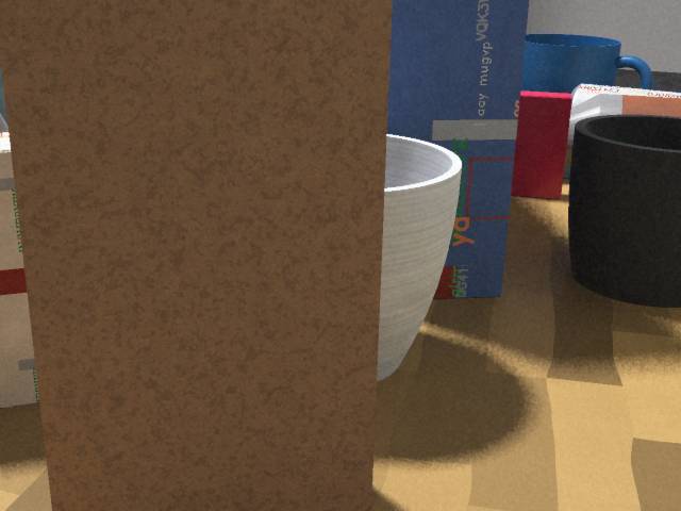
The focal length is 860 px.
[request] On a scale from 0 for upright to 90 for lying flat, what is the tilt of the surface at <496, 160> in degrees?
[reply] 0°
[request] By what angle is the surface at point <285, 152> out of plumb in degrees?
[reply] 0°
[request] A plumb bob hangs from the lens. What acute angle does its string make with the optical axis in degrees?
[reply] 69°
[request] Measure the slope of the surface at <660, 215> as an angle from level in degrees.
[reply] 87°
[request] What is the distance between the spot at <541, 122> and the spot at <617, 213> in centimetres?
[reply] 17.1 centimeters
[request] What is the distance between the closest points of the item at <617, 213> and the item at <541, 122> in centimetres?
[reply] 6.8 centimeters
